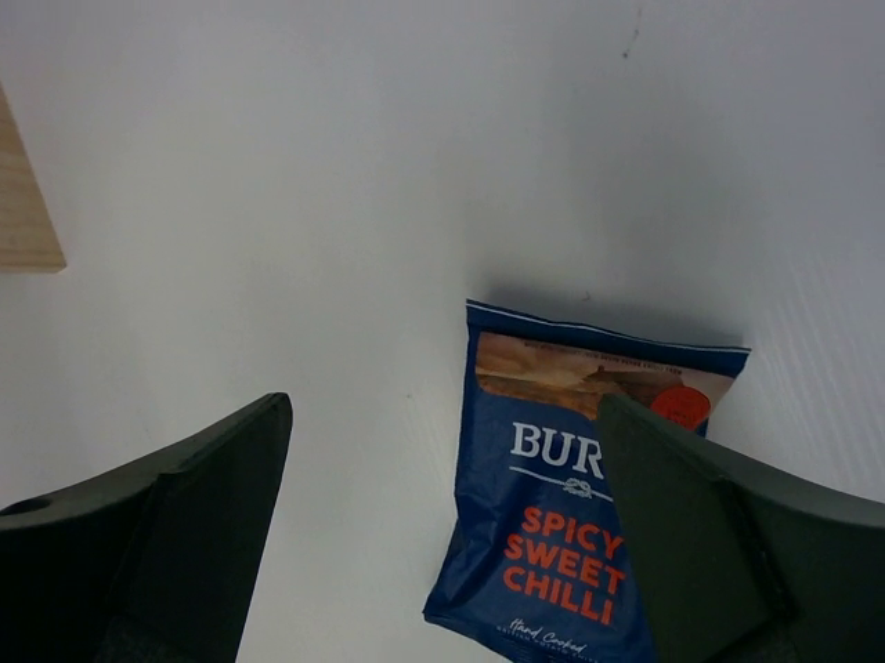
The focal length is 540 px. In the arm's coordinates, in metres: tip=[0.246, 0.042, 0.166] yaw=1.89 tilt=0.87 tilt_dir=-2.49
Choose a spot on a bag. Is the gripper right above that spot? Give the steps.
Bag: at (535, 583)
Going straight down, the gripper lands at: (541, 359)
Offset right in the image ≈ -0.002 m
Offset up in the image ≈ -0.117 m
Image right, in the arm's axes = (cos(yaw), sin(yaw)) = (cos(1.89), sin(1.89)) = (-0.314, 0.949)
Image up, in the arm's axes = (-sin(yaw), cos(yaw)) = (-0.949, -0.314)
Move = offset right × image right + offset up × image up = -0.002 × (-0.314, 0.949) + (-0.117) × (-0.949, -0.314) = (0.112, 0.035) m
Target = tip + move = (0.246, 0.042) + (0.112, 0.035) = (0.358, 0.077) m
Distance to move = √(0.112² + 0.035²) = 0.117 m
Lined up (within 0.02 m)? 0.117 ≥ 0.02, so no
